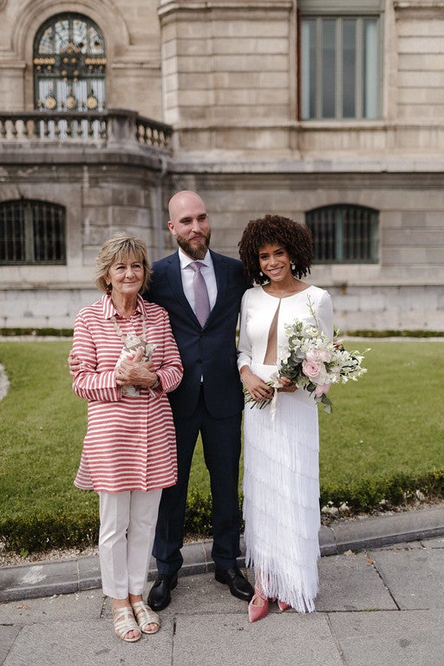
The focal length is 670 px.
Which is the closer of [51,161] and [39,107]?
[51,161]

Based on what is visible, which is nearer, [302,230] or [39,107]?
[302,230]

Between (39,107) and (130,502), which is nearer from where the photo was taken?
(130,502)

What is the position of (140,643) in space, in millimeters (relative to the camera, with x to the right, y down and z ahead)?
(-479, 1818, 3906)

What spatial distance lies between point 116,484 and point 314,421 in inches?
52.1

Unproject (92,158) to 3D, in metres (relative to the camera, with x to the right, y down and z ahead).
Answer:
(-3.41, -4.59, 17.56)

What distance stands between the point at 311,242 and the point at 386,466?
294cm

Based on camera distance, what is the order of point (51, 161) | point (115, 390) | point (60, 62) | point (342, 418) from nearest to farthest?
point (115, 390)
point (342, 418)
point (51, 161)
point (60, 62)

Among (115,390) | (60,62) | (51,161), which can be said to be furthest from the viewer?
(60,62)

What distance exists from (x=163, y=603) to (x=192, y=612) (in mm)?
202

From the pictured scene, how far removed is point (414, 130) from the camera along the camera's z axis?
64.2 feet

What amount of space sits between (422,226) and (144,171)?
27.4 ft

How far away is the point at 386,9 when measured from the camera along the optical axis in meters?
19.5

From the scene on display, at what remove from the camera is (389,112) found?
64.6 feet

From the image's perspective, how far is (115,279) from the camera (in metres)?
4.12

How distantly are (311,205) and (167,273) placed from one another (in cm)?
1574

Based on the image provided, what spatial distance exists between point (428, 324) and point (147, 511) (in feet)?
53.2

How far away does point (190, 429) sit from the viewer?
452cm

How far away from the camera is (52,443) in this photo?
24.0 feet

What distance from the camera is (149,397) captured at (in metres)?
4.11

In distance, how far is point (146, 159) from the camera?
17.9 meters

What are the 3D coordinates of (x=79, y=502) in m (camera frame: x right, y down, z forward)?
(-1.23, 1.46, 5.75)

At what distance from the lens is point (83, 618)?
4211 mm
